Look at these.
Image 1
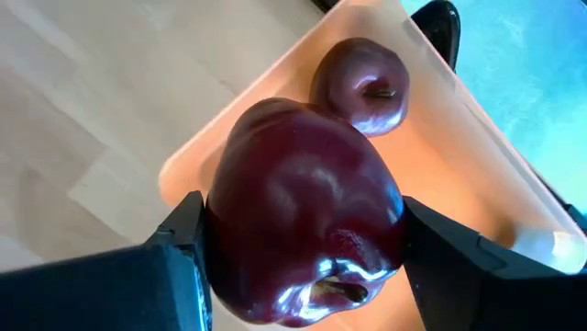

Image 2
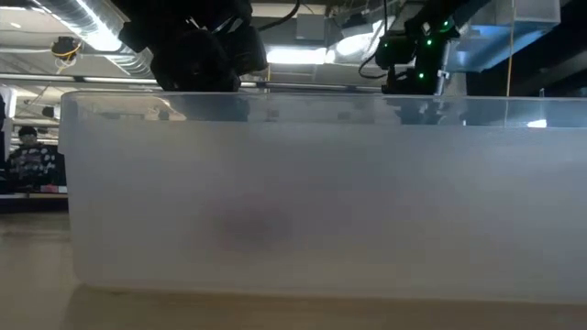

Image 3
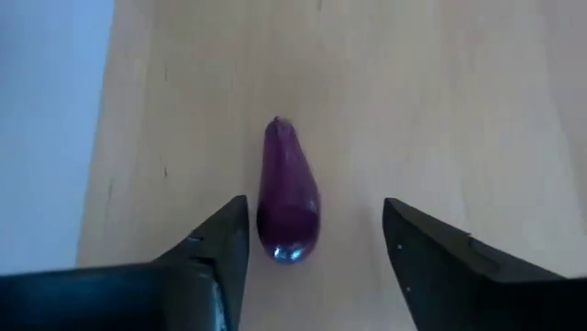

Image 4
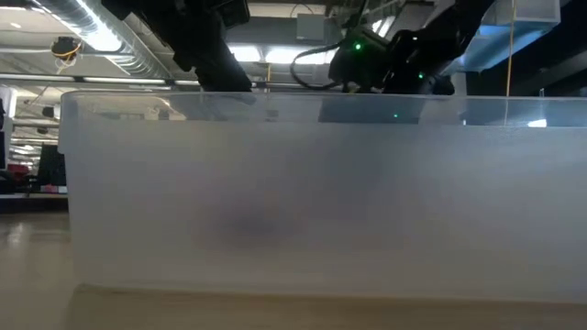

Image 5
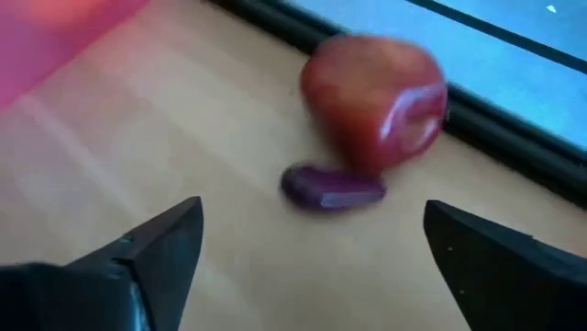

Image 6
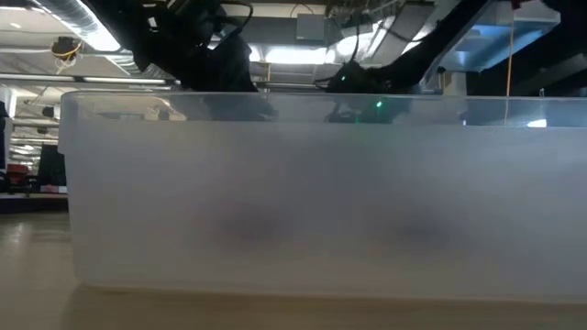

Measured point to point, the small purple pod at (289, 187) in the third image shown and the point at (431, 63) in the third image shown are 0.094m apart.
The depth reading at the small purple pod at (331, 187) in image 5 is 0.156m.
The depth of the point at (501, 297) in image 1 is 0.054m.
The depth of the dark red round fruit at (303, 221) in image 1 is 0.078m.
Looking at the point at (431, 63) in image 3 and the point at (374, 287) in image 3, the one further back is the point at (431, 63) in image 3.
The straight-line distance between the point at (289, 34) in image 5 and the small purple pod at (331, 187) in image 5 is 0.125m.
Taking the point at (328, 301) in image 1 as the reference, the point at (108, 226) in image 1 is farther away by 0.138m.
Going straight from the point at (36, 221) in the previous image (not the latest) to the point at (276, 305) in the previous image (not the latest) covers 0.151m.
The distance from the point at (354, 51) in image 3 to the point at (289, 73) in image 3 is 0.033m.
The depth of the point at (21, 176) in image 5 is 0.189m.
